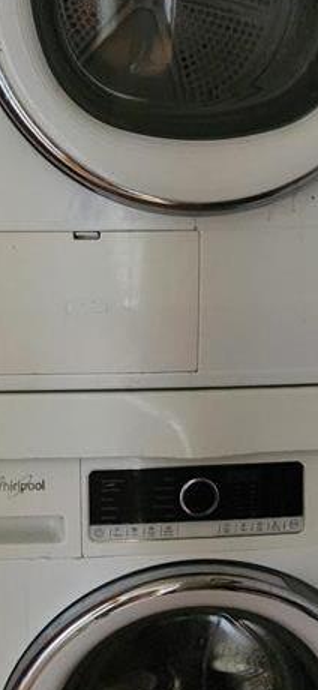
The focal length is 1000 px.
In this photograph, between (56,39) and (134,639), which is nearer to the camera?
(56,39)

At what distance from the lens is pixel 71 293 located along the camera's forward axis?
108cm

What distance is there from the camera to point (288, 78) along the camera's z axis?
1093 millimetres

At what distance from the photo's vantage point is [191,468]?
114 cm

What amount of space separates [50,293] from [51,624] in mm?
377

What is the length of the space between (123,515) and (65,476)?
80mm

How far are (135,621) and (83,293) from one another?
385 millimetres

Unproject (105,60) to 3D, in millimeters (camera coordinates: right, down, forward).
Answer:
(-58, -312, 1088)

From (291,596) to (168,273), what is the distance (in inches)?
15.3

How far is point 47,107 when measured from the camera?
39.3 inches

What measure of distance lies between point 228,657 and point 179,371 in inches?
15.8

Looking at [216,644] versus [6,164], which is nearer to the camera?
[6,164]

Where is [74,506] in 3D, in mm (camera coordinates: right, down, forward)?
(-96, 181, 1133)

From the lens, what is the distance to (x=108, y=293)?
1088 mm

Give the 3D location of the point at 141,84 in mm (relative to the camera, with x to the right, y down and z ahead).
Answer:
(-19, -287, 1093)

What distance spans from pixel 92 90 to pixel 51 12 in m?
0.09

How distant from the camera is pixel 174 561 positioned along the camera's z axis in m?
1.15

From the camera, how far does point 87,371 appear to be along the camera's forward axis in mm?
1107

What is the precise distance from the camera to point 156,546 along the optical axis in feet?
3.76

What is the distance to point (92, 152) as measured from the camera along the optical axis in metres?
1.01
